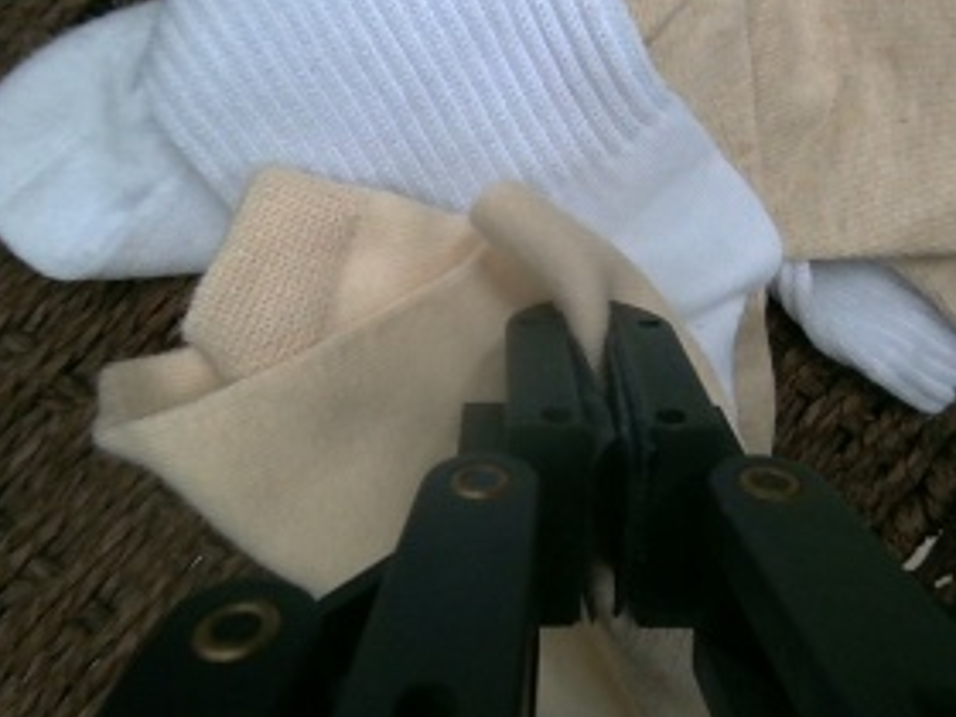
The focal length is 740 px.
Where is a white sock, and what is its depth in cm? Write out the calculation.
Location: (872, 322)
Edge pixels: (849, 363), (900, 279)
Apparent size = √((900 - 849)² + (363 - 279)²) = 98 px
Real size ≈ 1.9 cm
Depth = focal length · real size / apparent size = 740 · 1.9 / 98 = 14.3 cm
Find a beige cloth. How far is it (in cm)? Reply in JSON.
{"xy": [886, 69], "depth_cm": 13.6}
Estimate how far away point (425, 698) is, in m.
0.049
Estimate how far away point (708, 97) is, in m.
0.125
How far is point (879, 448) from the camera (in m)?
0.155
